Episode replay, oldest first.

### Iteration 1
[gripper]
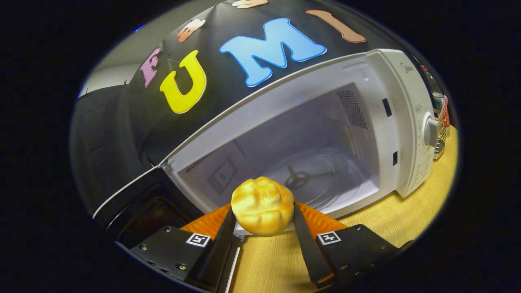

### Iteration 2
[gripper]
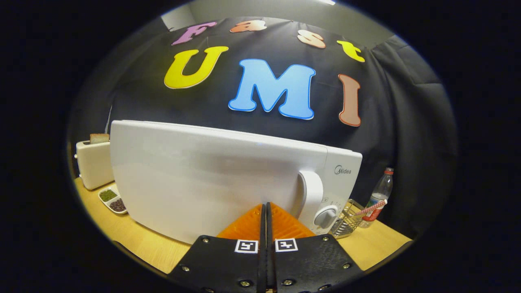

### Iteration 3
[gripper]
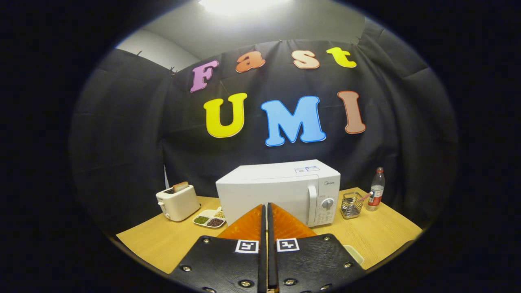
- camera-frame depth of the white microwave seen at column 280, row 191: 0.38 metres
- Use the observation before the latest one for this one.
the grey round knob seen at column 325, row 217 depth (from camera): 0.15 metres
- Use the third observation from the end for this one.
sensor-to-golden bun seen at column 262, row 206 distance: 0.11 metres
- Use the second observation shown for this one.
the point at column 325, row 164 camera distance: 0.14 metres
